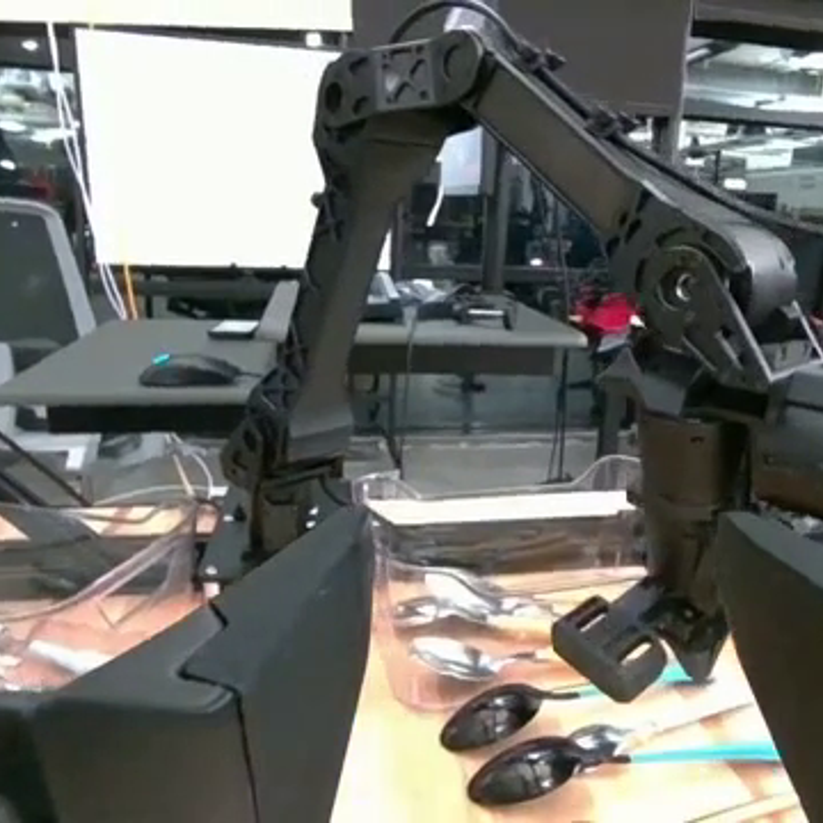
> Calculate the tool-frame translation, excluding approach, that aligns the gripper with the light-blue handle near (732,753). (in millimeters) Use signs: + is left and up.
(-133, -295)
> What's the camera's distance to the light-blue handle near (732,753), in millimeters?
444
